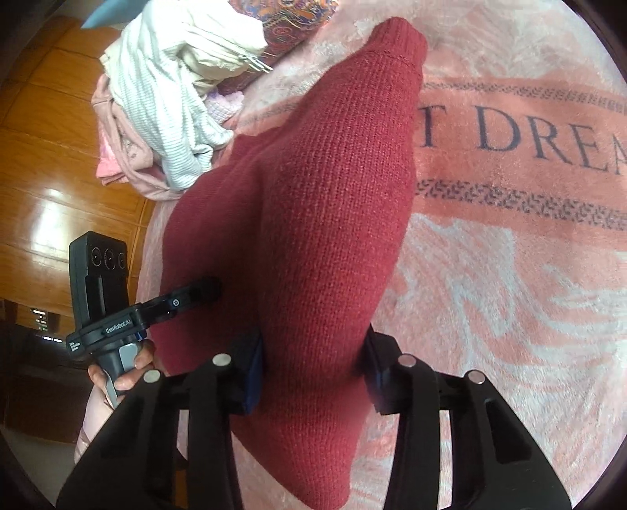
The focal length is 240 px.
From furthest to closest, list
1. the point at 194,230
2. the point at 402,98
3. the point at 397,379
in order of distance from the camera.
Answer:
the point at 194,230
the point at 402,98
the point at 397,379

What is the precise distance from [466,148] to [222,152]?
0.379 metres

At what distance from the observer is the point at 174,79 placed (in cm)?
23.3

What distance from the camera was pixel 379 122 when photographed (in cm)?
8.9

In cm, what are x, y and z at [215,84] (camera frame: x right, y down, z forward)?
(-16.8, -29.4, 30.4)

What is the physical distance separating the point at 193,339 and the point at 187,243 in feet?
0.268

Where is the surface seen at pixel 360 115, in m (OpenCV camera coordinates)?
(0.020, -0.061, 0.090)

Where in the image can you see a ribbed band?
(400, 39)

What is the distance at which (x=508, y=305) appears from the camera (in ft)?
0.323

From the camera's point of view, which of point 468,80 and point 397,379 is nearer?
point 397,379

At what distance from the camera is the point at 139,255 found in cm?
143.3

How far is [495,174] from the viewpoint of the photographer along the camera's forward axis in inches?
4.43

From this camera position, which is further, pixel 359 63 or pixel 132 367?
pixel 132 367

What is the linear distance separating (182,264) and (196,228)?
3.5cm

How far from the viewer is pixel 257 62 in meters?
0.244

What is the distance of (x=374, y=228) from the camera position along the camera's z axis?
0.287 ft

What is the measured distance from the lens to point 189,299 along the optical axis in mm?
159

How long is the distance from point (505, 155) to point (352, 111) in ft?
0.354
